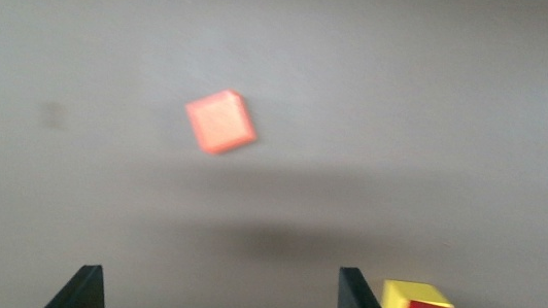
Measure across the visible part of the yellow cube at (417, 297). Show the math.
True size ≈ 6.2 cm
Opposite edges: (382, 297), (445, 297)
Apparent size = 445 - 382 = 63 px
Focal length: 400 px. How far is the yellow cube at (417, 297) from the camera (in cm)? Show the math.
Distance = focal length * true size / apparent size = 400 * 6.2 / 63 = 39.4 cm
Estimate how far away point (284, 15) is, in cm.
43.0
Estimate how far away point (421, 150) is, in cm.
43.0
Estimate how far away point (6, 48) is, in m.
0.440
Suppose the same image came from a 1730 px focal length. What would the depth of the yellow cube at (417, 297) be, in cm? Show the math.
Distance = focal length * true size / apparent size = 1730 * 6.2 / 63 = 170.3 cm
